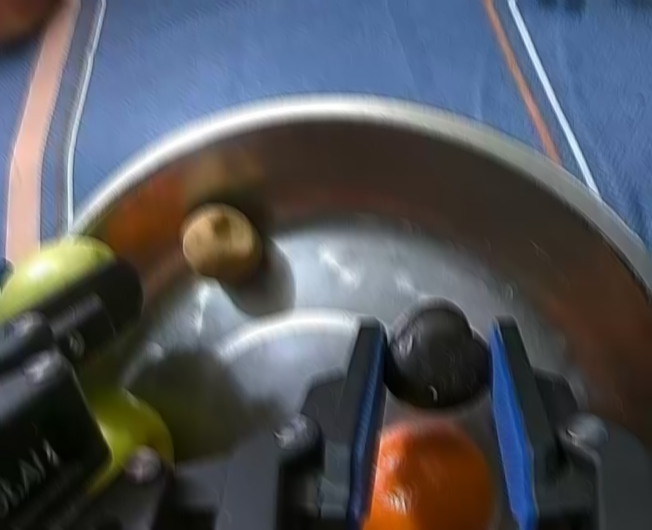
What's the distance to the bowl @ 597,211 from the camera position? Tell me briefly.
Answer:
Estimated at 0.121 metres.
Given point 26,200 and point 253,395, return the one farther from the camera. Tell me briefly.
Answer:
It's point 26,200.
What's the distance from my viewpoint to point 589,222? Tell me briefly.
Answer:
It's about 0.121 metres away.
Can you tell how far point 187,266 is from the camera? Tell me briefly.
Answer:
0.181 metres, roughly.
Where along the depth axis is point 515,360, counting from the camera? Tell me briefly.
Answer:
The depth is 0.101 metres.
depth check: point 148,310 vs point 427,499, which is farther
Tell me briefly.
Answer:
I think point 148,310.
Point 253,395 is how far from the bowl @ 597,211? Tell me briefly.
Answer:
About 0.125 metres.
